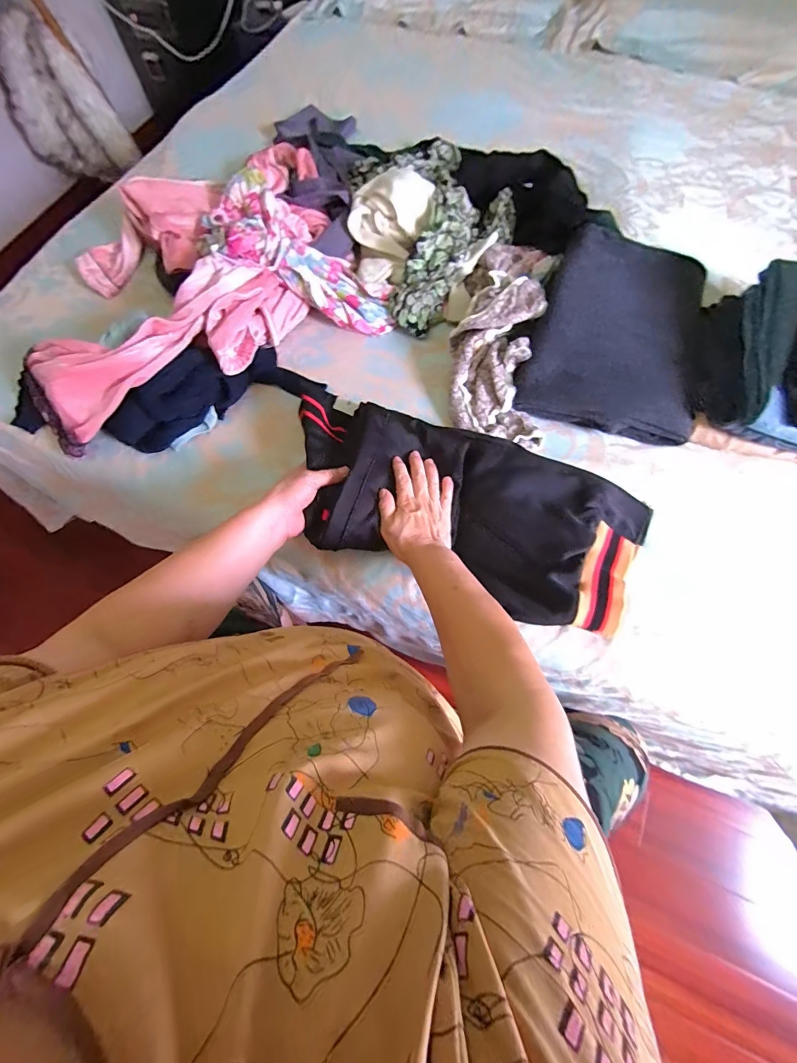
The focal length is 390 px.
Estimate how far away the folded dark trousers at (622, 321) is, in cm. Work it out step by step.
Endpoints: (642, 244), (597, 430)
Physical size ≈ 30.0 cm
Size in pixels = √((642 − 597)² + (430 − 244)²) = 191 px
Depth = focal length × physical size / size in pixels = 390 × 30.0 / 191 = 61.3 cm
